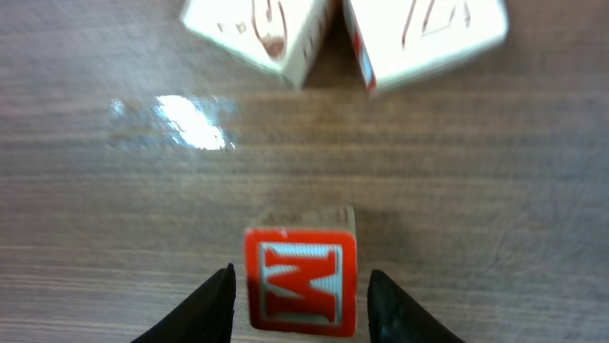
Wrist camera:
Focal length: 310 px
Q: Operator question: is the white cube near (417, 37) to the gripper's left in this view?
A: no
